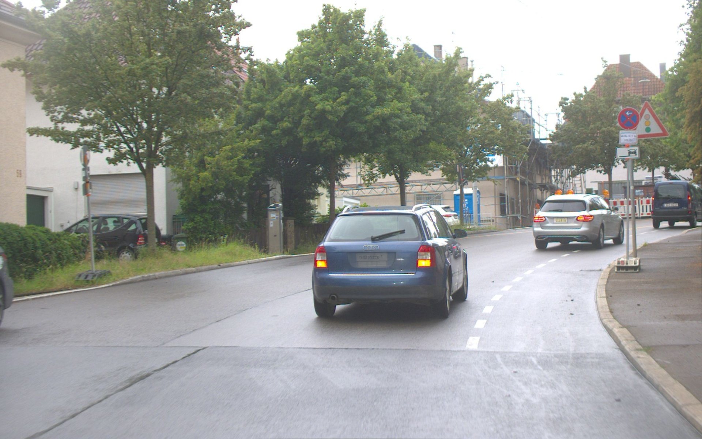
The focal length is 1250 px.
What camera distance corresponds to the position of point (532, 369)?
1115 centimetres

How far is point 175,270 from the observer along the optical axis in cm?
2636

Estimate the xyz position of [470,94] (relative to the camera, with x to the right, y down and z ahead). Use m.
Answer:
(4.67, -4.60, 48.19)

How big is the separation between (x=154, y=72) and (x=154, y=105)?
1730mm

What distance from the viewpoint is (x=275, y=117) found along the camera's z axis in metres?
39.4

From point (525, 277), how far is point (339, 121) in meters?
16.3

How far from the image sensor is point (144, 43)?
28.3 m

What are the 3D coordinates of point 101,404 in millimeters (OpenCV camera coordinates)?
(-1815, 1378, 9180)

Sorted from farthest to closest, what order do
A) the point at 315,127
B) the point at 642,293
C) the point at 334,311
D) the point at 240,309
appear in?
1. the point at 315,127
2. the point at 642,293
3. the point at 240,309
4. the point at 334,311

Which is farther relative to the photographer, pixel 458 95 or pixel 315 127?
pixel 458 95

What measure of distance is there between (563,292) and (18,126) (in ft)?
59.6

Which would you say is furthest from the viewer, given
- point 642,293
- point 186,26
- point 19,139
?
point 19,139

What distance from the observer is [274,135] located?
39.6 m

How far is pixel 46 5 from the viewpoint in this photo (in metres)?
28.6

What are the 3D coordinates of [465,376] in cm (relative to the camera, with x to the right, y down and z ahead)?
(99, 136, 1061)

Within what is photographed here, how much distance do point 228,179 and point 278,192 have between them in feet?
27.2

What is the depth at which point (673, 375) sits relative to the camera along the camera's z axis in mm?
10148

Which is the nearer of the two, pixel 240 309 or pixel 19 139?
pixel 240 309

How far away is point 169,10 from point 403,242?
565 inches

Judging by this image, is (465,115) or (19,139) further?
(465,115)

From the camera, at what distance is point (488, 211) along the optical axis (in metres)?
61.7

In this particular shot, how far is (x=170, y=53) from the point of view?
32018mm

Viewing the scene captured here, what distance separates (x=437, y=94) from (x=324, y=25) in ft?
22.9
